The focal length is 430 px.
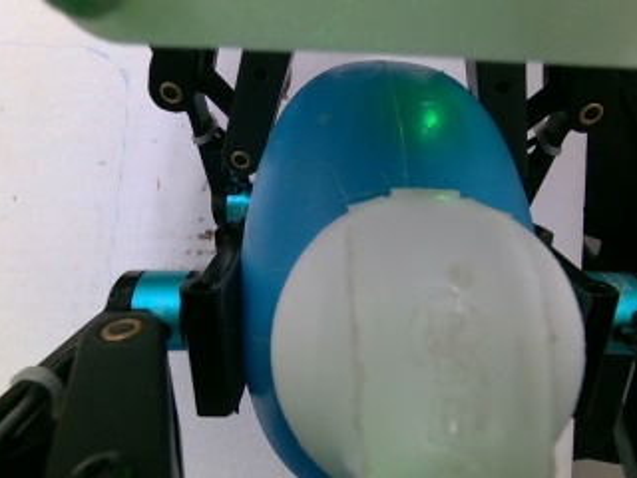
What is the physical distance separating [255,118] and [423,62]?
0.621 feet

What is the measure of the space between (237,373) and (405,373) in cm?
4.8

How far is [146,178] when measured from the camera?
0.929 feet

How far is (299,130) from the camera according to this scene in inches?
3.39

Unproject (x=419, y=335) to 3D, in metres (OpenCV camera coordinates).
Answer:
(0.013, 0.012, 0.054)

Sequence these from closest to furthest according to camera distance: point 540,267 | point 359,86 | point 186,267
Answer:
point 540,267 → point 359,86 → point 186,267

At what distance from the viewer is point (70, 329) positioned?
0.915 ft

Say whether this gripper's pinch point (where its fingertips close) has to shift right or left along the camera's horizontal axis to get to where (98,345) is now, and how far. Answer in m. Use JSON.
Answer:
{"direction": "left", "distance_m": 0.050}

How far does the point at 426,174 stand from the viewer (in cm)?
7.3

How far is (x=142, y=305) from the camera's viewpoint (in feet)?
0.279

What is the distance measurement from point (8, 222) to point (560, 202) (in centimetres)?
35.5

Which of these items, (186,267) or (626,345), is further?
(186,267)

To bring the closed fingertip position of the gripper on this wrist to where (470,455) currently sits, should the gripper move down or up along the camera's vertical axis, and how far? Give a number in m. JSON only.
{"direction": "down", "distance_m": 0.018}

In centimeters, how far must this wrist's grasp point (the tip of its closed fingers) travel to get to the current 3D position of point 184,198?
19.9

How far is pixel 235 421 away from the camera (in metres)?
0.271

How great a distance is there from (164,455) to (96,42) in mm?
312

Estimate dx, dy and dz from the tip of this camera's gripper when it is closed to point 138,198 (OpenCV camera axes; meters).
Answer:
(-0.130, -0.034, 0.170)

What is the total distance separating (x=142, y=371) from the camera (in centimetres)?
6.4

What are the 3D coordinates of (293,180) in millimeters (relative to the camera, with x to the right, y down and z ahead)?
(-5, -11, 82)

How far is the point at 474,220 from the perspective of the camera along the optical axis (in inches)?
2.47

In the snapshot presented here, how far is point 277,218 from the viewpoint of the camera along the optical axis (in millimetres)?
82

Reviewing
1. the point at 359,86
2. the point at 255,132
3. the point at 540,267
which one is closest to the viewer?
the point at 540,267

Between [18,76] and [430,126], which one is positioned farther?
[18,76]

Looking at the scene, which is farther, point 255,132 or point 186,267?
point 186,267

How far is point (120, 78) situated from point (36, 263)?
0.429 feet

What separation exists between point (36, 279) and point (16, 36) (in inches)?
6.32

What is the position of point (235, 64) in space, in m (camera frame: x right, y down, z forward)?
(-0.054, -0.114, 0.285)
